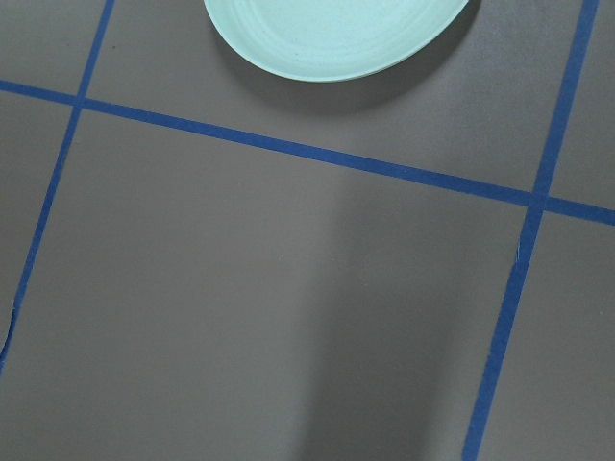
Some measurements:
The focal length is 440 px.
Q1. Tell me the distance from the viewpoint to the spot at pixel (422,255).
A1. 32.3 cm

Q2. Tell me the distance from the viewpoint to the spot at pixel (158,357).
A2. 37.2 cm

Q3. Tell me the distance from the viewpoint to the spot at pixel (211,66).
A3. 38.5 cm

